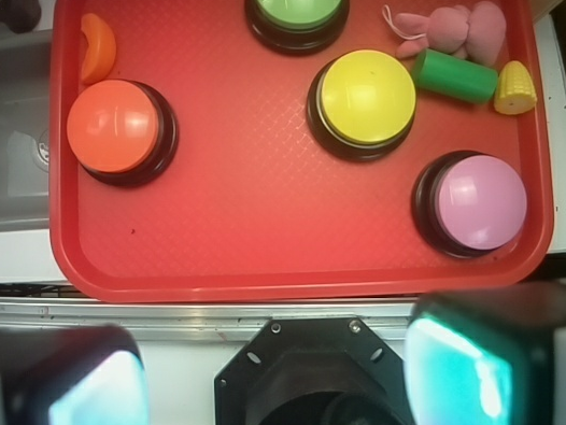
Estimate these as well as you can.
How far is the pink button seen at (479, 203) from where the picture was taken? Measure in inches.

about 10.3 inches

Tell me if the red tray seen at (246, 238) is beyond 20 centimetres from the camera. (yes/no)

yes

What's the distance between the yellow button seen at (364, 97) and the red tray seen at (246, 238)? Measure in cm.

about 14.2 centimetres

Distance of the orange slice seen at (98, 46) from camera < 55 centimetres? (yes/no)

yes

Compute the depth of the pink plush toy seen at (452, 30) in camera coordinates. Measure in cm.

about 27.4 centimetres

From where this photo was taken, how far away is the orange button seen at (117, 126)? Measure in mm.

about 259 millimetres

